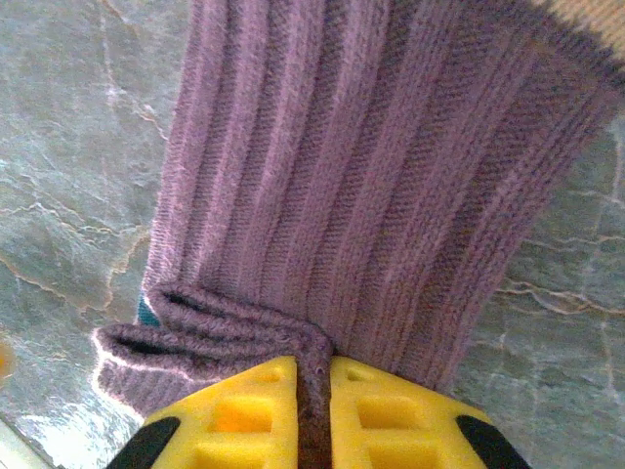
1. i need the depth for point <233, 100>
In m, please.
0.08 metres.
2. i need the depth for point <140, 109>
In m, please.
0.11 metres.
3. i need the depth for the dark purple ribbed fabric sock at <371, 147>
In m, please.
0.07 metres.
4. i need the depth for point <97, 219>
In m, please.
0.13 metres.
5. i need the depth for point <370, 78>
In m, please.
0.07 metres.
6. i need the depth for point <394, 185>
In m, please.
0.07 metres.
